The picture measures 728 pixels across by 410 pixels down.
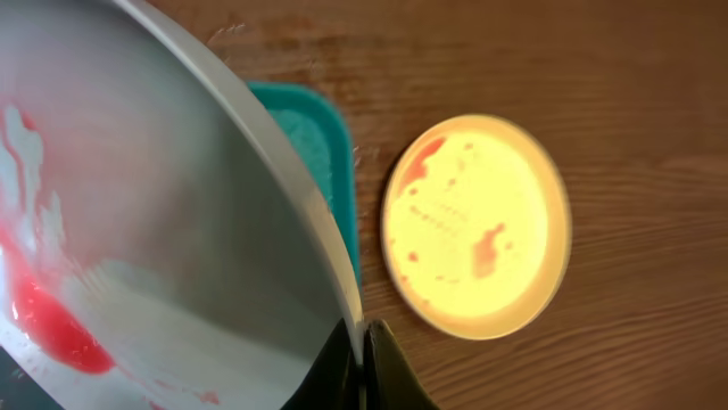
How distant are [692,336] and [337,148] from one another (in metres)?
0.456

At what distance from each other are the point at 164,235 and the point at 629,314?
1.480 ft

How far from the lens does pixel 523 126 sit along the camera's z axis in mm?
358

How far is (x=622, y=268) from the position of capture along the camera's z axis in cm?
38.7

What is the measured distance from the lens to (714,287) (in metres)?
0.431

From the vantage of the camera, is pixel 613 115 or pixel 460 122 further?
pixel 613 115

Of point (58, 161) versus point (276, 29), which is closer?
point (58, 161)

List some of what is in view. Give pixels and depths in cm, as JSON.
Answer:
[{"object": "white plate", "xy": [149, 228], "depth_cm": 11.9}, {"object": "yellow-green plate", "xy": [476, 222], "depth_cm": 32.8}, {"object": "turquoise tray", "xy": [313, 130], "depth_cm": 28.8}]

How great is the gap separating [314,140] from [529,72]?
0.232 metres

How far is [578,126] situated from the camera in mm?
381

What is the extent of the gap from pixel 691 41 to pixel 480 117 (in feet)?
1.118

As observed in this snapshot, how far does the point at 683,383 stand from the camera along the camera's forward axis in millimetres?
405

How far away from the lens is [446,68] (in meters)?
0.335

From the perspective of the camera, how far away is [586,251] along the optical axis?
373 mm

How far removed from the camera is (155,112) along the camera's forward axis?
0.102 m

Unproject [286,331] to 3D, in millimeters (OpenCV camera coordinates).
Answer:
(-23, 40, 114)

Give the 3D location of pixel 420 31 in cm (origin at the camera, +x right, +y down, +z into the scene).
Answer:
(5.3, -15.4, 32.9)

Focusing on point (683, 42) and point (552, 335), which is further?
point (683, 42)
